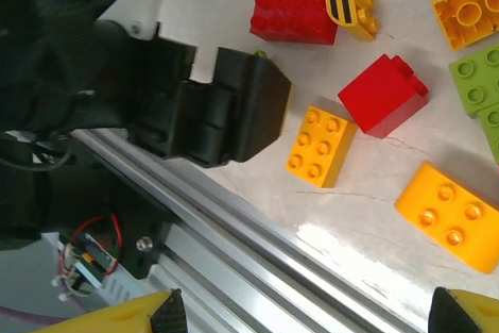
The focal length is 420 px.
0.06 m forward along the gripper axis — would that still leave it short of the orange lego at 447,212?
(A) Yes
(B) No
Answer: (A)
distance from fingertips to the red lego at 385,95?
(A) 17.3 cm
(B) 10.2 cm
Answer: (A)
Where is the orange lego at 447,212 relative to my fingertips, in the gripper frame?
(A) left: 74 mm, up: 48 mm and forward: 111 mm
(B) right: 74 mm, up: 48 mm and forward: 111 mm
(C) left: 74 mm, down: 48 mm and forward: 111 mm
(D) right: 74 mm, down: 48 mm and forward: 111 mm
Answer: (D)
